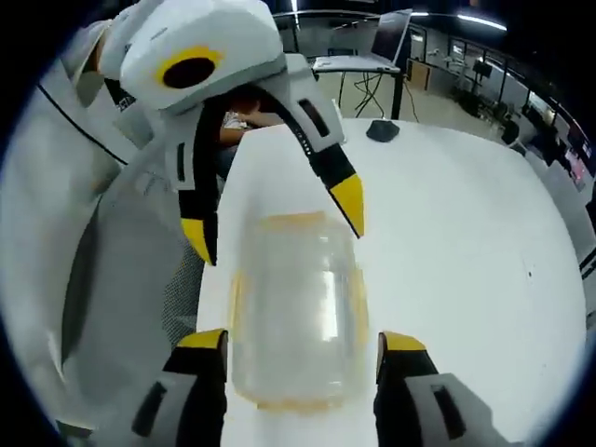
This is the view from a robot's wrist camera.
Prompt: In this picture, how far from the camera is pixel (262,399) in m? Answer in JSON.
Response: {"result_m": 0.164}

Prompt: I want the one farther from the camera, pixel (195,274) or pixel (274,373). Answer in JSON.
Response: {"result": "pixel (195,274)"}

Prompt: Pixel (144,202) to the container at (293,316), how far in m? Answer in JSON.
Response: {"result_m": 0.276}

